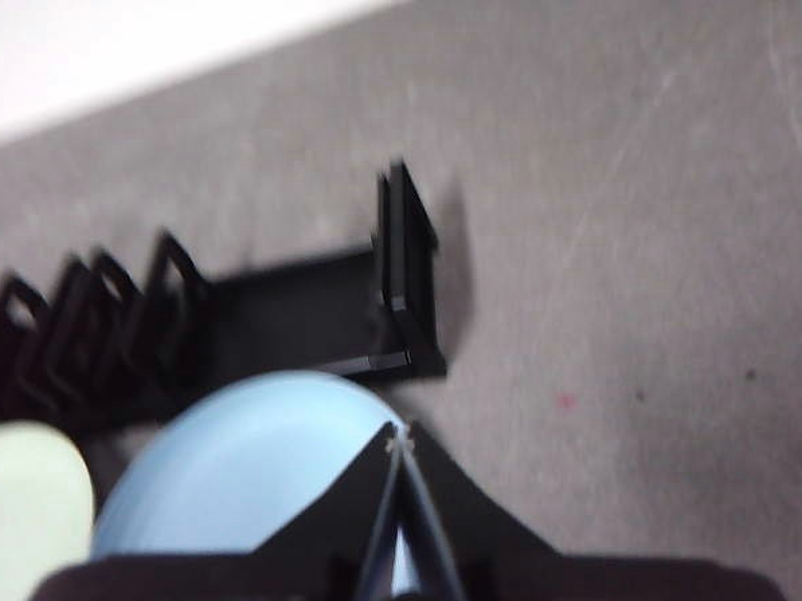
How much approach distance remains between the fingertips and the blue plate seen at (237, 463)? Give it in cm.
18.5 cm.

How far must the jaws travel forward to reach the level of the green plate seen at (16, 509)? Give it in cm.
22.3 cm.

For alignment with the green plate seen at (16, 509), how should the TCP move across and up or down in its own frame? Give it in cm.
Left: 26.0 cm / down: 19.7 cm.

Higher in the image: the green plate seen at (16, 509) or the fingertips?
The fingertips.

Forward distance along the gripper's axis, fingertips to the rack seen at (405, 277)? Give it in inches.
7.5 in.

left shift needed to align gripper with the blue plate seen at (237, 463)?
Yes.

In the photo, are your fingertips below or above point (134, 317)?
Below.

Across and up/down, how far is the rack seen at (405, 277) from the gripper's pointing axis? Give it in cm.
Right: 0.2 cm / down: 2.2 cm.

